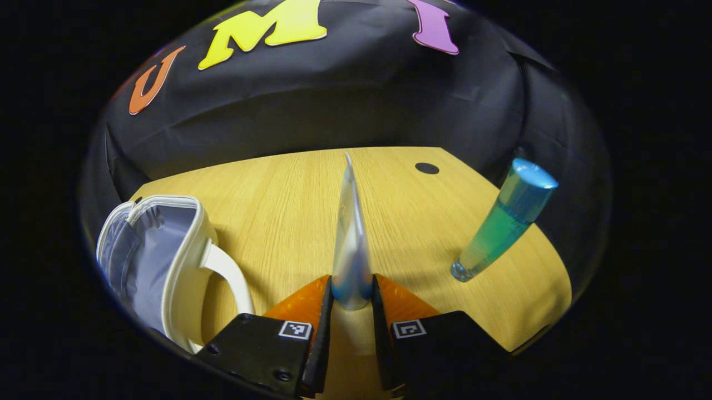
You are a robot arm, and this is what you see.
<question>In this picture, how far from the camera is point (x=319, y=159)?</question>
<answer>37.4cm</answer>
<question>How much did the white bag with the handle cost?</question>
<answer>The photo doesn't show what the bag cost, so I can't tell.</answer>
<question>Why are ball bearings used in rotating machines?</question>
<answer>They reduce friction between moving parts so that shafts can turn smoothly.</answer>
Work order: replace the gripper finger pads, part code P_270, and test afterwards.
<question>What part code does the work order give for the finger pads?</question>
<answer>P_270</answer>
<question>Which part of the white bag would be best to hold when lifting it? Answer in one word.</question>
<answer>Handle</answer>
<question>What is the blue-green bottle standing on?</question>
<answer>A wooden table</answer>
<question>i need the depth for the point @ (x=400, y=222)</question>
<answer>22.5cm</answer>
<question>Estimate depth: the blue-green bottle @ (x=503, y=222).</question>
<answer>9.4cm</answer>
